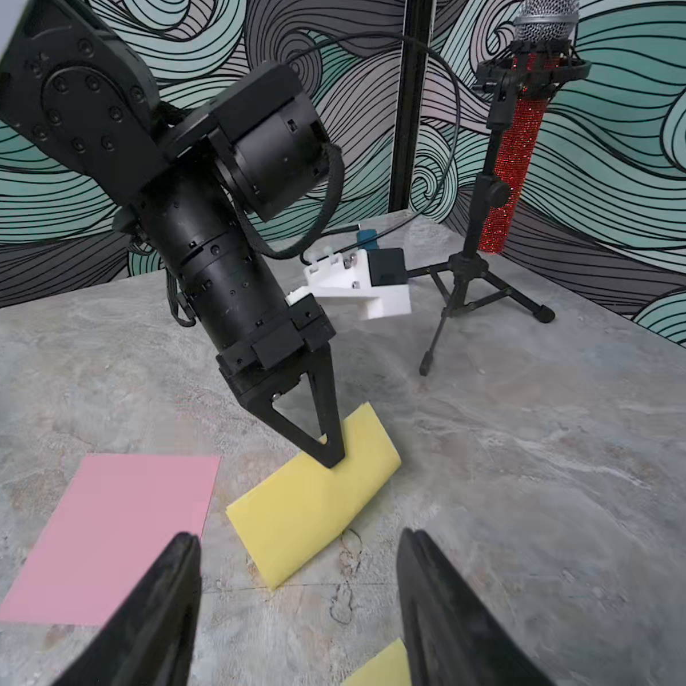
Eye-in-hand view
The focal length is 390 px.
the pink paper near (133, 498) side relative to gripper (left/right)	left
measured fingertip distance to the yellow paper near (297, 510)	16.6 centimetres
